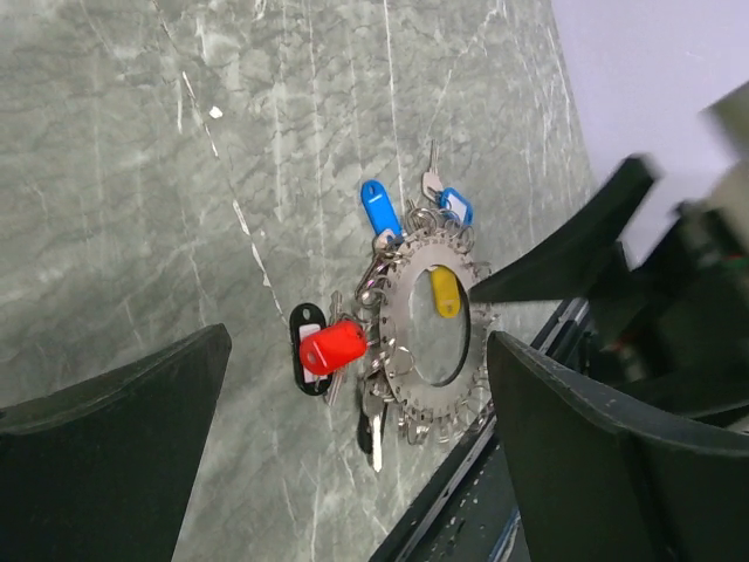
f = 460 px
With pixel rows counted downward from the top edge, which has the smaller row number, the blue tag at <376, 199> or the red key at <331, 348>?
the blue tag
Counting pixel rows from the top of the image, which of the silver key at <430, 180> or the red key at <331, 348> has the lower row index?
the silver key
